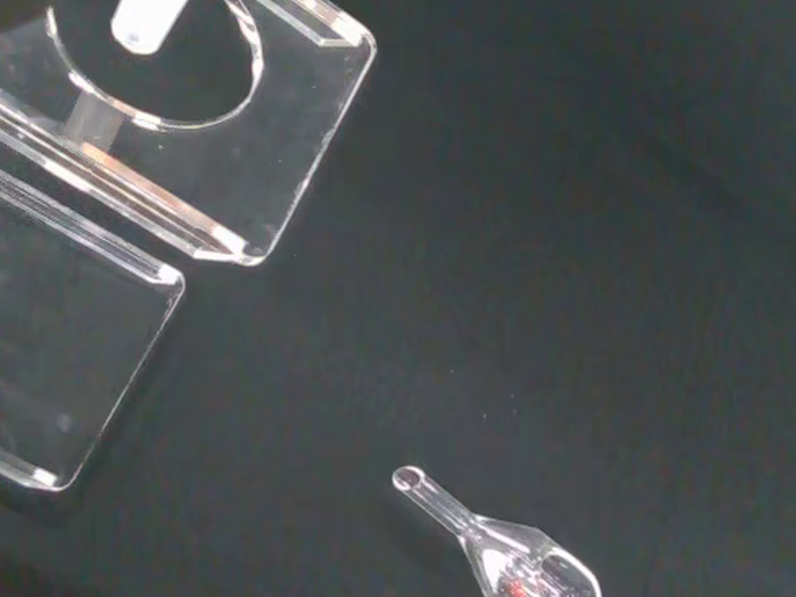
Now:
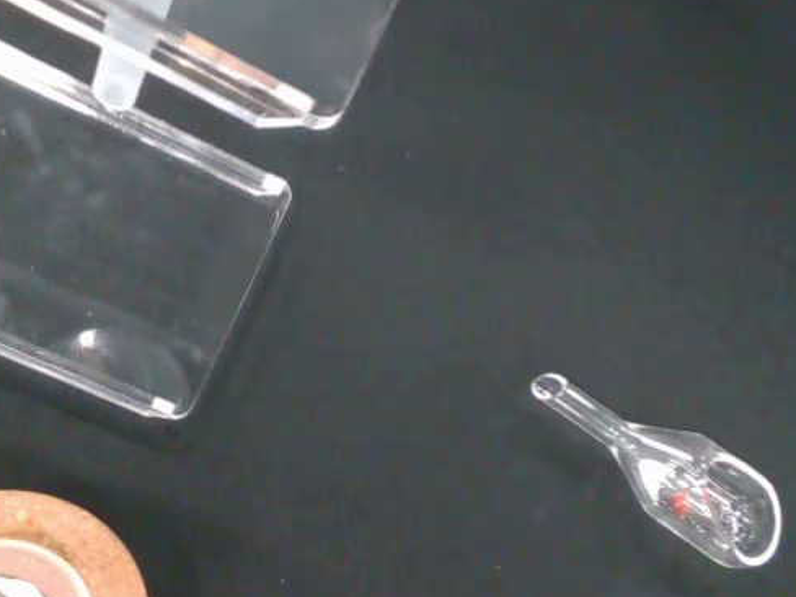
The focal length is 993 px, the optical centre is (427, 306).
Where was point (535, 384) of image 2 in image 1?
[396, 475]
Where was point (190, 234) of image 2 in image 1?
[86, 315]
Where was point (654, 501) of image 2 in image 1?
[494, 589]
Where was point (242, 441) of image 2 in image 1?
[118, 515]
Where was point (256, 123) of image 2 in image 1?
[194, 254]
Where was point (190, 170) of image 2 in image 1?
[90, 254]
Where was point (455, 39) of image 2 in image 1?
[347, 156]
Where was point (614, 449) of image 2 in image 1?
[462, 539]
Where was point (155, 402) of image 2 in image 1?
[37, 473]
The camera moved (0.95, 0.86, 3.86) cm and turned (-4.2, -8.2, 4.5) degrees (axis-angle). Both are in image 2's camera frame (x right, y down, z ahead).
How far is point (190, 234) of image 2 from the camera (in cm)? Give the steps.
In image 1: (86, 315)
Lens distortion: small
Without the rotation = (86, 315) rotated by (4.2, 8.2, -4.5) degrees = (237, 263)
Disparity in x = 237 - 190 = 47 px
Pixels from centre = 237 - 427 = -190 px
Depth = (focal length * move right - pixels from centre * move ahead) / disparity = (993 * 0.95 - (-190) * 3.86) / 47 = (943.35 - (-733.4)) / 47 = 1676.75 / 47 = 35.7 cm
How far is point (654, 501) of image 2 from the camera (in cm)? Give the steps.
In image 1: (494, 589)
Lens distortion: small
Without the rotation = (494, 589) rotated by (4.2, 8.2, -4.5) degrees = (656, 505)
Disparity in y = 505 - 501 = 4 px, too small to triangulate
Estimated depth ≈ 37.6 cm
